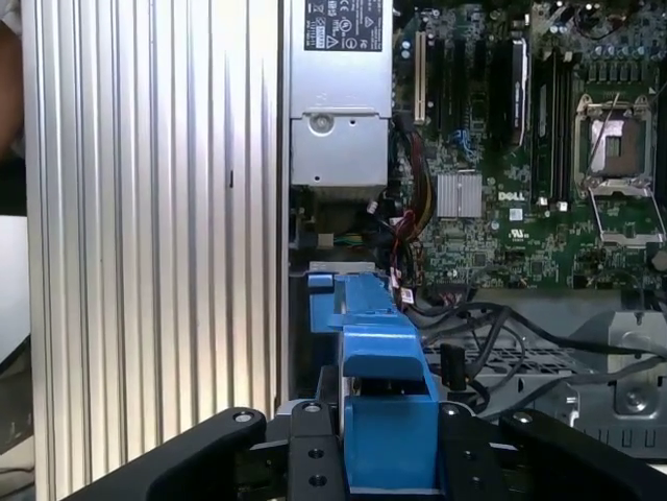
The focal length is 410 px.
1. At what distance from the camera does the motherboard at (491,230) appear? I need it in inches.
16.1
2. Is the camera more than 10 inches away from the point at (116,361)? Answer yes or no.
yes
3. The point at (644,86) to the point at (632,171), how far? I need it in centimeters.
8.5
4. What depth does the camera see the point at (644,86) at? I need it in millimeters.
404
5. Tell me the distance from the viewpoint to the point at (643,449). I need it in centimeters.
33.8
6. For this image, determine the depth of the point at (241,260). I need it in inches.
16.8
